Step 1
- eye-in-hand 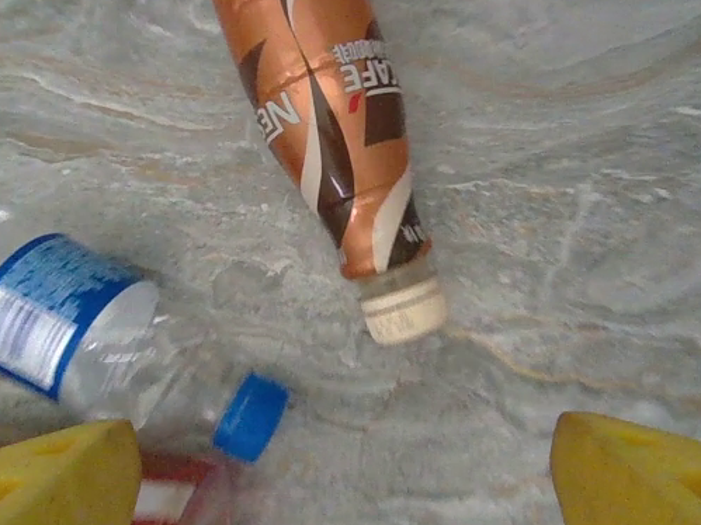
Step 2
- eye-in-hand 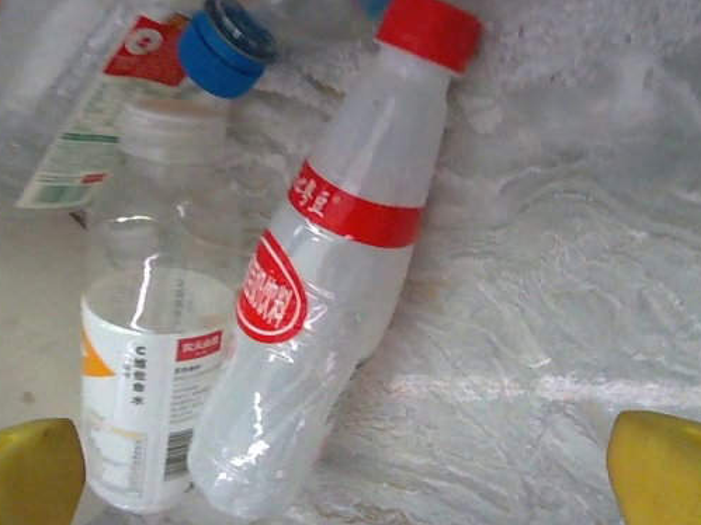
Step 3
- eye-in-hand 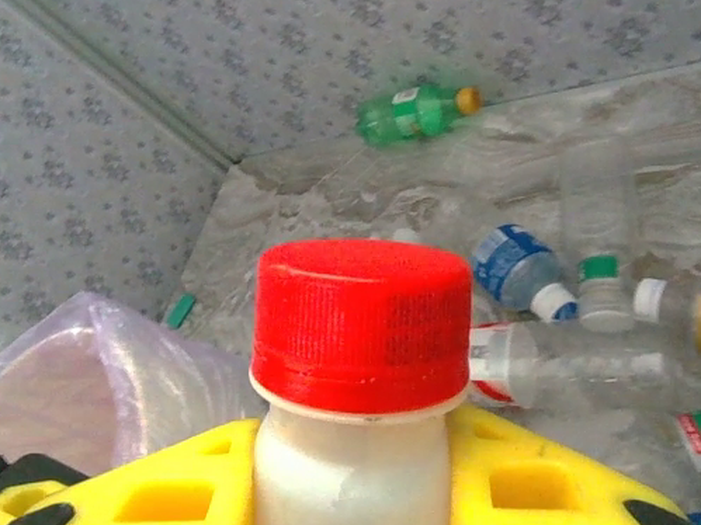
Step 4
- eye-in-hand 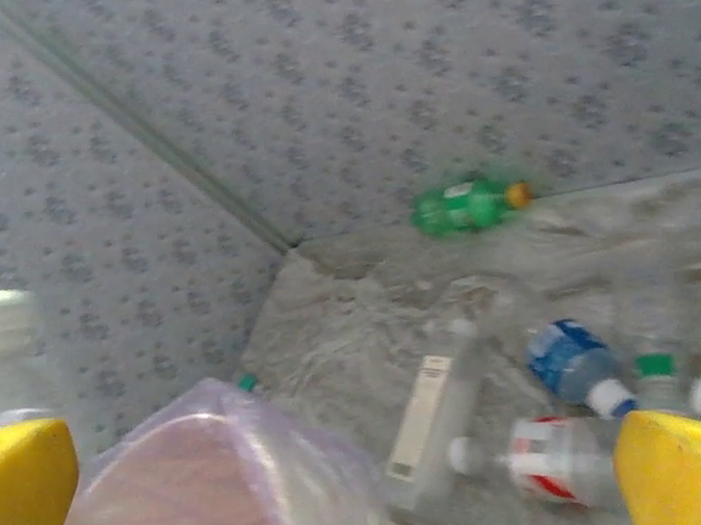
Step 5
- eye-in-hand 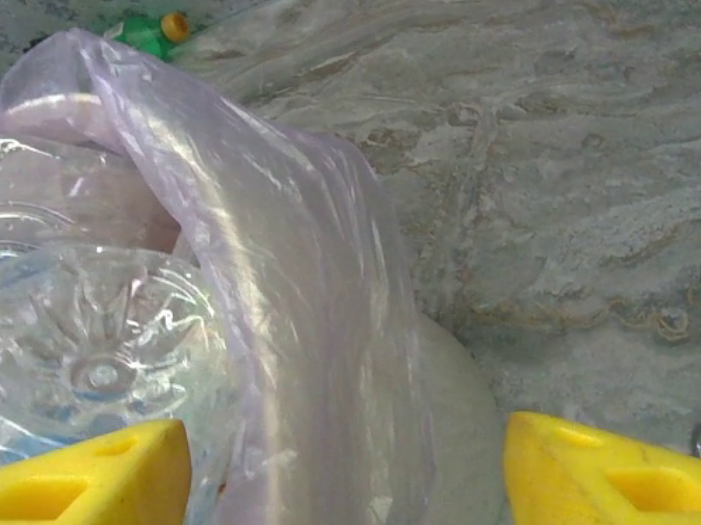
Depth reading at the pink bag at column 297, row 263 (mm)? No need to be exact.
137
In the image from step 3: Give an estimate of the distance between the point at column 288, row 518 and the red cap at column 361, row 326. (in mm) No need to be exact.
28
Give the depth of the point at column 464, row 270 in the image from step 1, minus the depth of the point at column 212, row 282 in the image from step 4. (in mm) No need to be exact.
-702
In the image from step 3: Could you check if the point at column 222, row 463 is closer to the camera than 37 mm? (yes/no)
No
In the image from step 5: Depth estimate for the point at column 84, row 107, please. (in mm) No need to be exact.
180
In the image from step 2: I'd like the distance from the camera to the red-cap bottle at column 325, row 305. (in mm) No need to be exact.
181
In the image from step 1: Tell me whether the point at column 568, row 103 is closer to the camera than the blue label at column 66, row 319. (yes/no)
No
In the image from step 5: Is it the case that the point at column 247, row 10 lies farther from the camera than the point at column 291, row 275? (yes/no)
Yes
